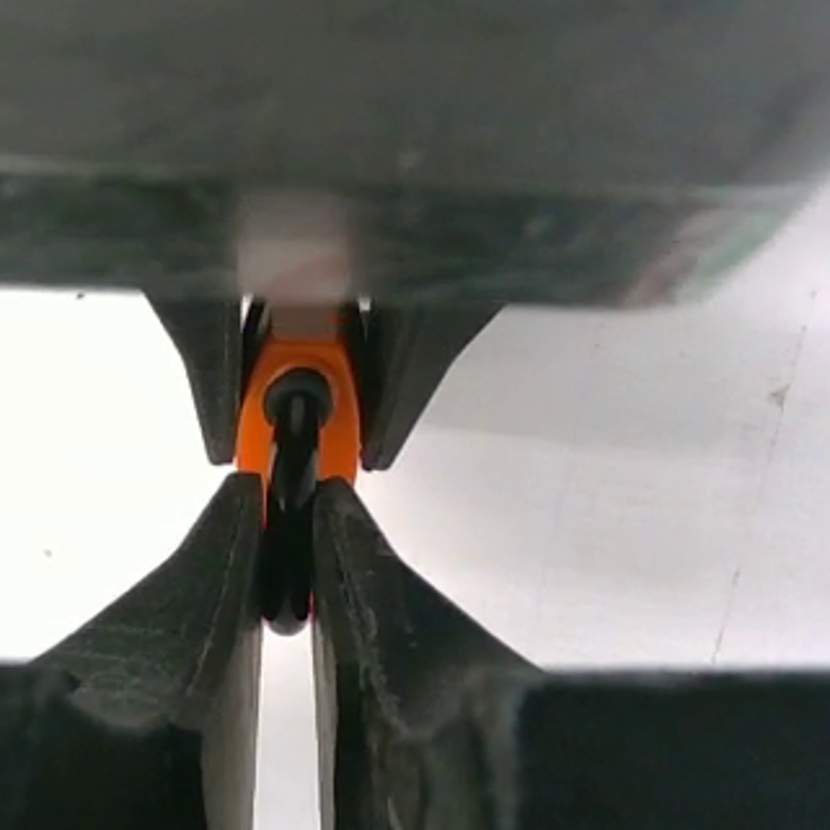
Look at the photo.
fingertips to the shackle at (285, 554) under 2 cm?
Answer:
yes
